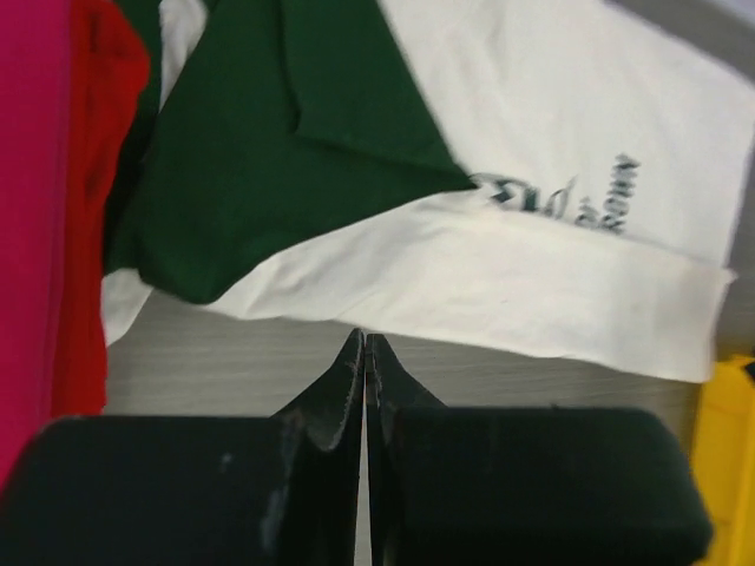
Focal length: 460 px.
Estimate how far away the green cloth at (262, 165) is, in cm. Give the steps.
Physical span ≈ 13.5 cm
Edges: (204, 33), (296, 243)
Apparent span = √((296 − 204)² + (243 − 33)²) = 229 px
Distance = focal length × physical span / apparent span = 460 × 13.5 / 229 = 27.1 cm
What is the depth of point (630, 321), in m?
0.468
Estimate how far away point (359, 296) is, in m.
0.318
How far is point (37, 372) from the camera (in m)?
0.149
